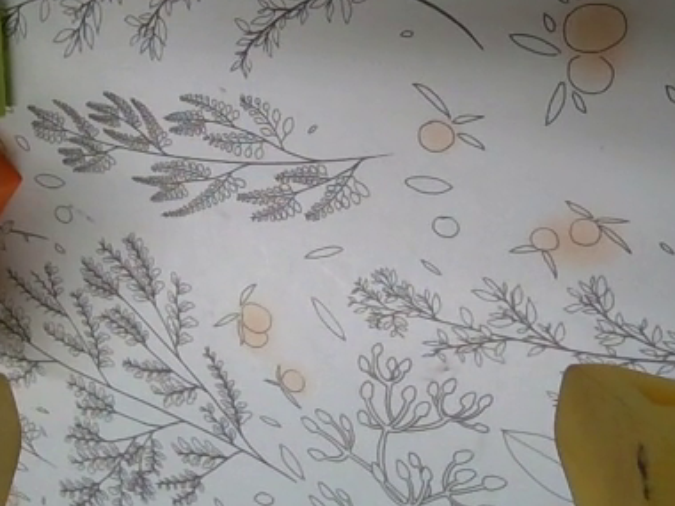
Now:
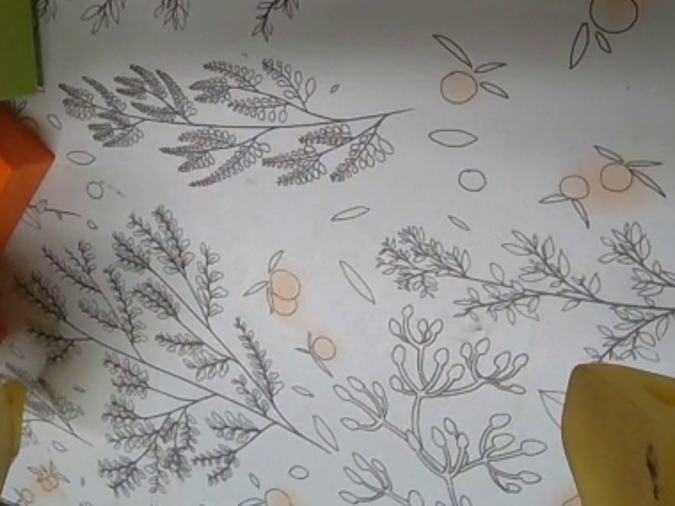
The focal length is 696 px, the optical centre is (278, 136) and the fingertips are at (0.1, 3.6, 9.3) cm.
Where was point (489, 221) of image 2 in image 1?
[461, 267]
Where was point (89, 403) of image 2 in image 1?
[52, 425]
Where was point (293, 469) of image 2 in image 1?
[259, 496]
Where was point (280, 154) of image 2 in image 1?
[255, 191]
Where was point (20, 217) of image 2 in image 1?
out of view
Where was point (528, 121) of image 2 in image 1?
[503, 173]
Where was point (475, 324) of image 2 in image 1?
[442, 364]
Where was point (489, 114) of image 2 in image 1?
[465, 164]
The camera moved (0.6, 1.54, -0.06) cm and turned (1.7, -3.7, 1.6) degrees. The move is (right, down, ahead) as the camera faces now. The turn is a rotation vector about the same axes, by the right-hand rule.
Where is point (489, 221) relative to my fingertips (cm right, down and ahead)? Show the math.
In image 1: (461, 267)
Lens distortion: small
Without the rotation = (461, 267) rotated by (-1.7, 3.7, -1.6) degrees = (515, 285)
Shift in y = 285 − 221 = 64 px
Pixels from centre = 285 − 136 = 149 px
Depth = (focal length × move down − pixels from centre × move ahead) ÷ shift = (696 × 1.54 − 149 × (-0.06)) ÷ 64 = (1071.84 − (-8.94)) ÷ 64 = 1080.78 ÷ 64 = 16.9 cm
Right of the camera = (x − centre x) × depth ÷ focal length = (489 − 278) × 16.9 ÷ 696 = 5.1 cm
Down from the camera = (y − centre y) × depth ÷ focal length = (221 − 136) × 16.9 ÷ 696 = 2.1 cm
From the fingertips = (right, down, depth) − fingertips = (5.1, 2.1, 16.9) − (0.1, 3.6, 9.3) = (5.0, -1.5, 7.6) cm
Between the fingers? no
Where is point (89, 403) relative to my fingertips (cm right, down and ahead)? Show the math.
In image 1: (52, 425)
Lens distortion: small
Without the rotation = (52, 425) rotated by (-1.7, 3.7, -1.6) degrees = (106, 450)
Shift in y = 450 − 403 = 47 px
Pixels from centre = 450 − 136 = 314 px
Depth = (focal length × move down − pixels from centre × move ahead) ÷ shift = (696 × 1.54 − 314 × (-0.06)) ÷ 47 = (1071.84 − (-18.84)) ÷ 47 = 1090.68 ÷ 47 = 23.2 cm
Right of the camera = (x − centre x) × depth ÷ focal length = (89 − 278) × 23.2 ÷ 696 = -6.3 cm
Down from the camera = (y − centre y) × depth ÷ focal length = (403 − 136) × 23.2 ÷ 696 = 8.9 cm
From the fingertips = (right, down, depth) − fingertips = (-6.3, 8.9, 23.2) − (0.1, 3.6, 9.3) = (-6.4, 5.3, 13.9) cm
Between the fingers? no
